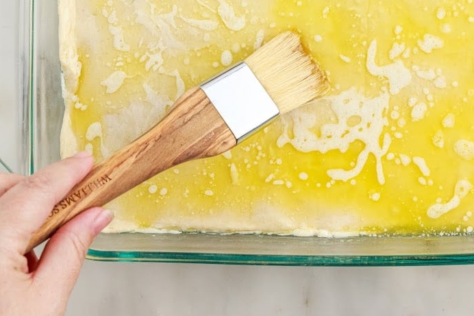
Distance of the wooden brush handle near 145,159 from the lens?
16.6 inches

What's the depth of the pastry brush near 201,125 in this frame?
17.0 inches

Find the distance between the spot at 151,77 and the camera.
18.5 inches

